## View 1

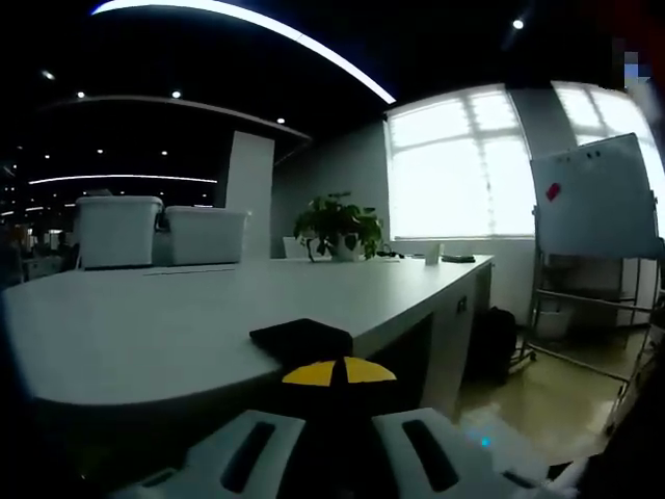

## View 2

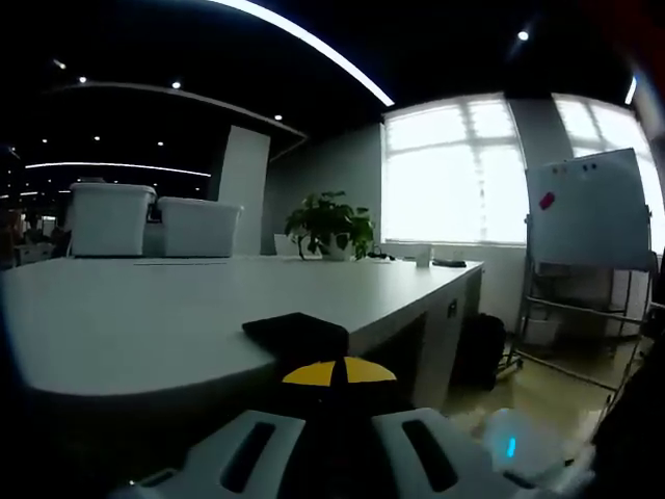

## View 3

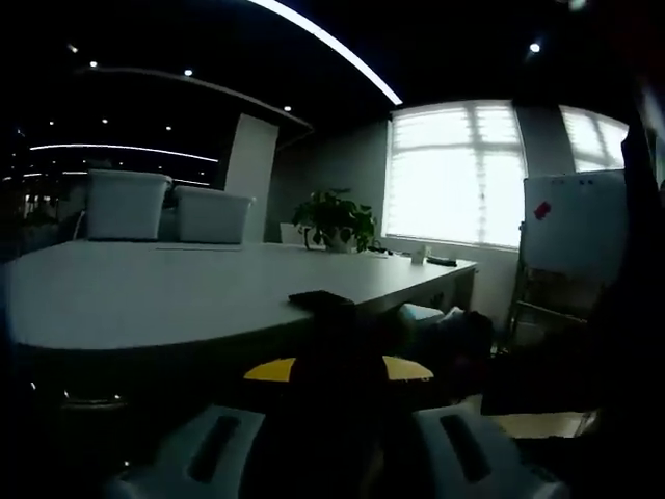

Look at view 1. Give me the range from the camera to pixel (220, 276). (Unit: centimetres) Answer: Approximately 48.0cm.
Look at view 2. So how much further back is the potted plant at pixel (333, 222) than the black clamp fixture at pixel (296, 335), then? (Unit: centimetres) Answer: My estimate is 85.5cm.
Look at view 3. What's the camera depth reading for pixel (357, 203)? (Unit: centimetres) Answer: Close to 317.9cm.
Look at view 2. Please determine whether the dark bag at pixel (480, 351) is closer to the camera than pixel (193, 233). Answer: no
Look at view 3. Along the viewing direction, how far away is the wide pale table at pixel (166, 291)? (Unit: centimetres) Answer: It's about 18.0cm away.
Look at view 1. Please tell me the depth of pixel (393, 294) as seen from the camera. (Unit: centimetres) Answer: 27.7cm.
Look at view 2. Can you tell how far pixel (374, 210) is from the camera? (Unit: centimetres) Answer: Pixel (374, 210) sits about 287.8cm away.
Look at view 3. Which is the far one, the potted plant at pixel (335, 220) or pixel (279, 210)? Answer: The more distant is pixel (279, 210).
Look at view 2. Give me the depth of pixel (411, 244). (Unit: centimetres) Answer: It's about 241.7cm away.
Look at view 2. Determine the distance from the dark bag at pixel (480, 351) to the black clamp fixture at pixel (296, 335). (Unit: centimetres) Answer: approx 142.1cm
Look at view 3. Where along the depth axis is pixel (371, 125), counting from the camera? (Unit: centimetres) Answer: Close to 305.3cm.
